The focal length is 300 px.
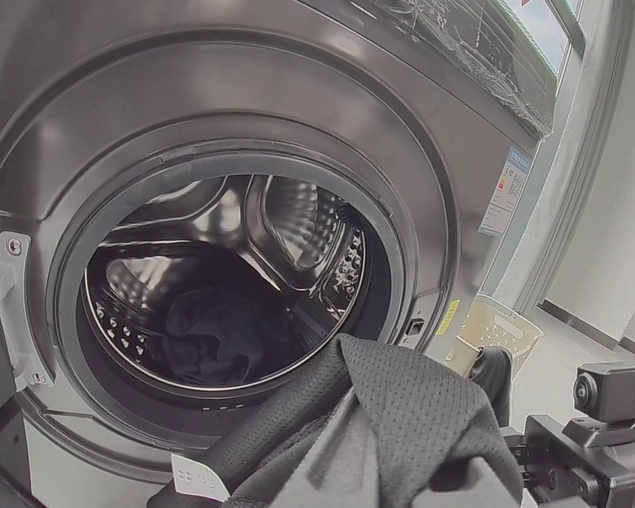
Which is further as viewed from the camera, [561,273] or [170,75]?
[561,273]

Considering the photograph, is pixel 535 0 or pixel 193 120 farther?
pixel 535 0

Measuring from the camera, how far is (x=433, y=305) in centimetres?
34.3

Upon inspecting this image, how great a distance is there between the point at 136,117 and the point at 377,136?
0.170 meters

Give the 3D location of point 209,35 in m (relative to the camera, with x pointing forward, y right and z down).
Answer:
(0.146, -0.069, -0.123)

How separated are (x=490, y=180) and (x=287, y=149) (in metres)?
0.228

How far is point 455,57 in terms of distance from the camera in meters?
0.196

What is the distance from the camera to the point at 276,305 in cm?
56.0

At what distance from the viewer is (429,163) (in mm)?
247

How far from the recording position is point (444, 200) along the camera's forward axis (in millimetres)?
274

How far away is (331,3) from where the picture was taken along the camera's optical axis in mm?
153

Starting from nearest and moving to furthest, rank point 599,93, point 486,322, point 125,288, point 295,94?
point 295,94 < point 125,288 < point 486,322 < point 599,93

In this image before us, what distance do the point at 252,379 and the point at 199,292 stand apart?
16.3 centimetres

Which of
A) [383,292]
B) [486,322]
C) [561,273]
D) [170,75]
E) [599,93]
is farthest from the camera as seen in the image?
[561,273]

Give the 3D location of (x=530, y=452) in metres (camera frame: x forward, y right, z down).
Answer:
(0.130, 0.117, 0.123)

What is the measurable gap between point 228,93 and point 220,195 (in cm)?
30.8

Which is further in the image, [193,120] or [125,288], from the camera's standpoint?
[125,288]

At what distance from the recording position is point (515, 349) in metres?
0.760

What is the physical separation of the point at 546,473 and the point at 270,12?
0.299 m

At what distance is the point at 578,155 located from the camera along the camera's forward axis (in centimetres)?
131.1

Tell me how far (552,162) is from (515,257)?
0.650 meters

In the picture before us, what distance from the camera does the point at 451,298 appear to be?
13.49 inches

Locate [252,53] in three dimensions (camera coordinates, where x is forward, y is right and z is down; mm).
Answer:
(161, -45, -121)
